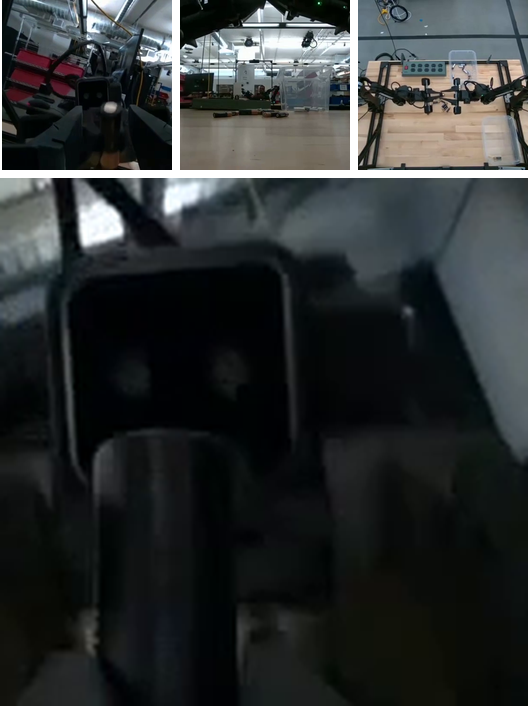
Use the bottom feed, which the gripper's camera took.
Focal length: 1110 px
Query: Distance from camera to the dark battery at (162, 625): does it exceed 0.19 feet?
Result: yes
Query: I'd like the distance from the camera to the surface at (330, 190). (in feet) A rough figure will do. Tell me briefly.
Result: The surface at (330, 190) is at a depth of 16 feet.
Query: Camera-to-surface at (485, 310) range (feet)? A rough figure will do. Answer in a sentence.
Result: The image puts the surface at (485, 310) at a depth of 16 feet.
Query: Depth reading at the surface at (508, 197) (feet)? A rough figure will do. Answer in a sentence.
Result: By my estimate, the surface at (508, 197) is 16 feet from the camera.
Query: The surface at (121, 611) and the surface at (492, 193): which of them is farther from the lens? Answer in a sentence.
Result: Ranking the surface at (121, 611) and the surface at (492, 193) by depth, the farther comes out as the surface at (492, 193).
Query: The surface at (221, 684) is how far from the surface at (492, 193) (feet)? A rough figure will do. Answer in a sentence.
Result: The direct distance between the surface at (492, 193) and the surface at (221, 684) works out to 16 feet.
